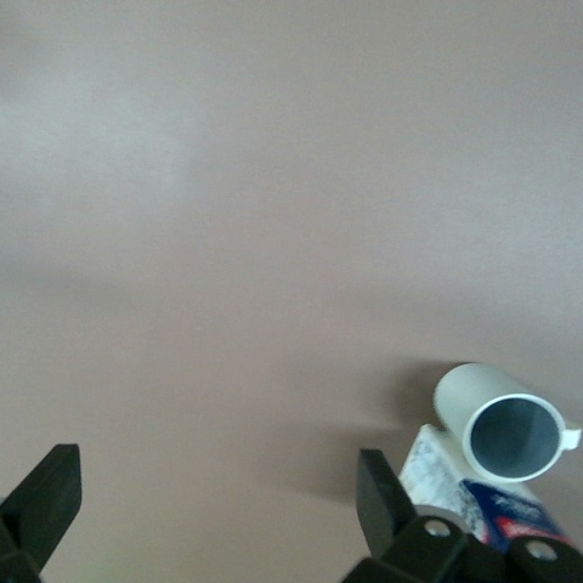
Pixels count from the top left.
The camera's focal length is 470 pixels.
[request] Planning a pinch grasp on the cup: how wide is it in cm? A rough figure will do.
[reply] 8
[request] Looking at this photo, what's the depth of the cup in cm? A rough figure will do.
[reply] 46
